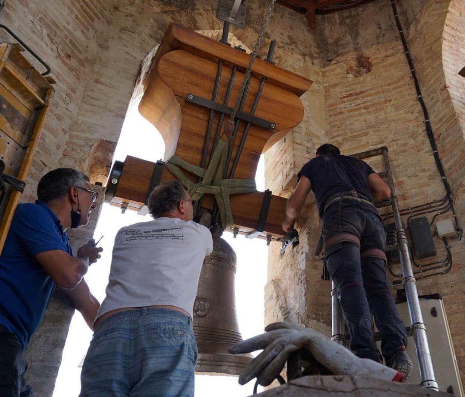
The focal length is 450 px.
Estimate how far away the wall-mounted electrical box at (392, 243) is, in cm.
355.3
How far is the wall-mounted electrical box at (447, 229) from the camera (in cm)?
353.5
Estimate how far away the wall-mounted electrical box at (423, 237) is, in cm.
357.4
